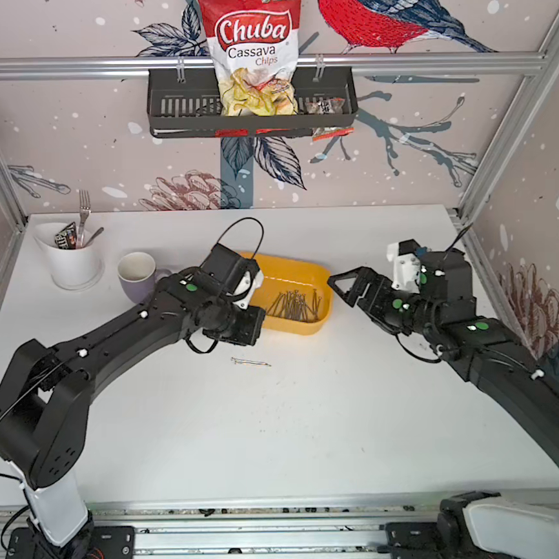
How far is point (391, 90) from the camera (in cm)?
104.6
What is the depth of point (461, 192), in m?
1.25
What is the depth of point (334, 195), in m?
1.24
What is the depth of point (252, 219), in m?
0.74
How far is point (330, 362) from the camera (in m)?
0.97
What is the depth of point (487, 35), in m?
0.93
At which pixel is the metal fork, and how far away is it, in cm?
(82, 197), 107.3 cm
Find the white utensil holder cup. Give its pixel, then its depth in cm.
(71, 266), 101.9 cm
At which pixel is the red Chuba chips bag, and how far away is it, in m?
(258, 76), 0.869 m
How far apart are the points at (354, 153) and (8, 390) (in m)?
0.97
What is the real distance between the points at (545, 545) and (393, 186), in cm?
89.3
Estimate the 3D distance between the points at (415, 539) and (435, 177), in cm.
84.9
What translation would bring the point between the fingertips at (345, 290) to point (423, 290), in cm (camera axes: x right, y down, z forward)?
6.6, -1.5, -17.1
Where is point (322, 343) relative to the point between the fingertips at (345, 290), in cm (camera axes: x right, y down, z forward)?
-0.5, 12.5, 16.3
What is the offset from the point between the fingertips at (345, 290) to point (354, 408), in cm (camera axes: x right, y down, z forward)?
3.3, 23.1, 6.0
